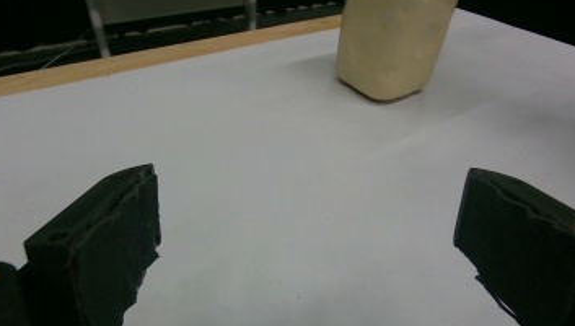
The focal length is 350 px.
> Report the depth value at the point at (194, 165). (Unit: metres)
0.277 metres
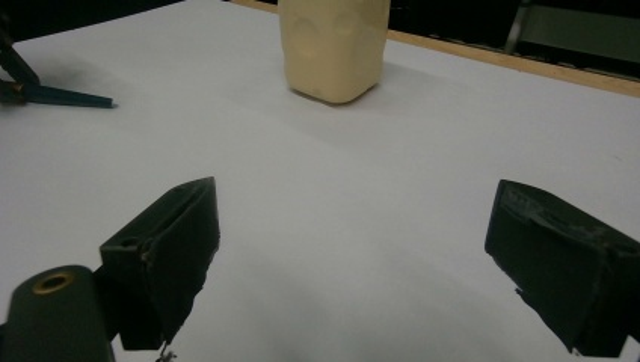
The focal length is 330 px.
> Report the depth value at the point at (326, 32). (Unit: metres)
0.271 metres
